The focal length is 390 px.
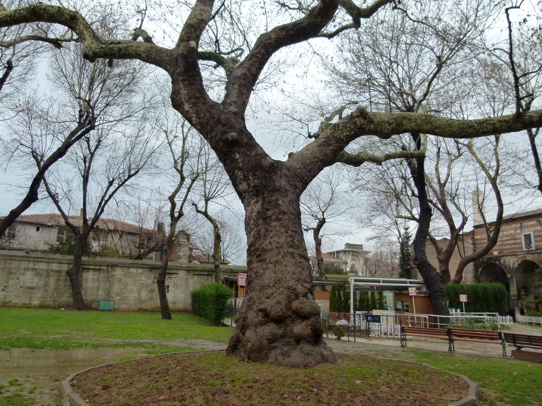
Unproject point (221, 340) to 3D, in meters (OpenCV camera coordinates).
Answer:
(-1.41, 3.87, 10.92)

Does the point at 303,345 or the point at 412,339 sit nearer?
the point at 303,345

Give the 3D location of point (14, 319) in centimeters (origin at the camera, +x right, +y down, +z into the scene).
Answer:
(-927, 422, 1403)

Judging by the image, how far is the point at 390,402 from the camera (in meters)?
3.68

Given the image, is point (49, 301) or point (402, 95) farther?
point (49, 301)

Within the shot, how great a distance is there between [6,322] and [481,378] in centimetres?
1402

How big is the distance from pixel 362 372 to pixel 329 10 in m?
5.53

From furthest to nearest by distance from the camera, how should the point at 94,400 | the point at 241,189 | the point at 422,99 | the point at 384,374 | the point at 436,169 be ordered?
the point at 436,169 > the point at 422,99 > the point at 241,189 > the point at 384,374 > the point at 94,400

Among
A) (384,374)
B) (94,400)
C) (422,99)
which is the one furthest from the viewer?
(422,99)

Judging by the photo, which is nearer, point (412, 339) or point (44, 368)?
point (44, 368)

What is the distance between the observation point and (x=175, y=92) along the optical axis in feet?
19.6

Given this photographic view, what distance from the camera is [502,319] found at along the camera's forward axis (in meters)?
22.0

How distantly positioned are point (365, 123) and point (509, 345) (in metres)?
9.28

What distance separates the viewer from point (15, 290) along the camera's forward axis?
69.0 feet

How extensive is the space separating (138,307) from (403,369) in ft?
70.5

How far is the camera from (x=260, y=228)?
5301 millimetres

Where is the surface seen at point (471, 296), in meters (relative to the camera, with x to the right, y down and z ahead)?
(13.07, 6.13, 25.33)

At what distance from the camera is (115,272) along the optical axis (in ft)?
77.1

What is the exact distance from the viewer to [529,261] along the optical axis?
30.9m

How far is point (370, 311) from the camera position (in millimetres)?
19609

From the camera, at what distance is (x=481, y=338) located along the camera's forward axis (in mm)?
10773

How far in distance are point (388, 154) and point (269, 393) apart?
6.45 meters

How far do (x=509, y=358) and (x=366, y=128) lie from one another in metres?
7.81
